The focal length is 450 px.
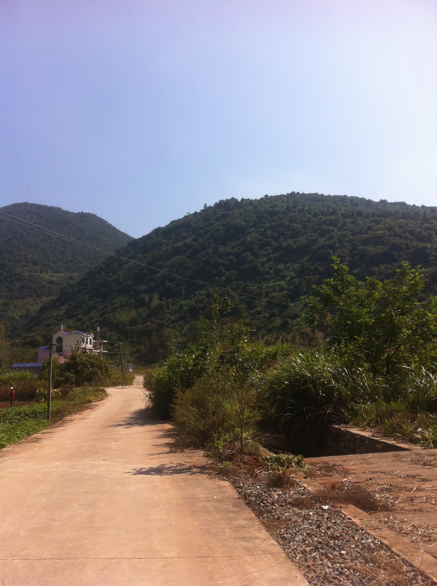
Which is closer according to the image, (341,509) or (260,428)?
(341,509)

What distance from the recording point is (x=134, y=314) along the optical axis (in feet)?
190

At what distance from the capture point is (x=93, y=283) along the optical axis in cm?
7112

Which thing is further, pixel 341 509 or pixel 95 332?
pixel 95 332

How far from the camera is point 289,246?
54094 millimetres

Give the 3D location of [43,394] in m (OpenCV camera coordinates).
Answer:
(-10.61, 6.11, 27.30)

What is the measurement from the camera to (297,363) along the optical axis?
1145 centimetres

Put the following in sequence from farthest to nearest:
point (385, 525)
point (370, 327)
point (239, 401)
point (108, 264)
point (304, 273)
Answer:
point (108, 264)
point (304, 273)
point (370, 327)
point (239, 401)
point (385, 525)

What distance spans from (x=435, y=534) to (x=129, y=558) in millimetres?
2660

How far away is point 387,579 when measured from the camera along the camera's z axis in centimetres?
323

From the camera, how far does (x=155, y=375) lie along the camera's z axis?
19.2m

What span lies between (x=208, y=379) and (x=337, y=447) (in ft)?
11.7

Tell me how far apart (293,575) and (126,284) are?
60.7 meters

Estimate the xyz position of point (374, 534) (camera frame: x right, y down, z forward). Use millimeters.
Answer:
(1372, 2113, 3959)

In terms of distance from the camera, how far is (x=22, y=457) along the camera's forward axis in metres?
9.99

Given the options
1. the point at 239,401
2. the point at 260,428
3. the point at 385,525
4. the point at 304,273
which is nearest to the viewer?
the point at 385,525

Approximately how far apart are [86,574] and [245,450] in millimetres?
4407

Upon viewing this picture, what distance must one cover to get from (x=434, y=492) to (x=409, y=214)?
2220 inches

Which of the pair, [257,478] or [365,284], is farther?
[365,284]

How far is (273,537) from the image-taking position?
14.0 ft

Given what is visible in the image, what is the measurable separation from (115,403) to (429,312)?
17.6m

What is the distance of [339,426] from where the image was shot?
9.39 metres

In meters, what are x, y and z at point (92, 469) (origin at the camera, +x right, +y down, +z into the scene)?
(-2.22, 3.11, 7.95)
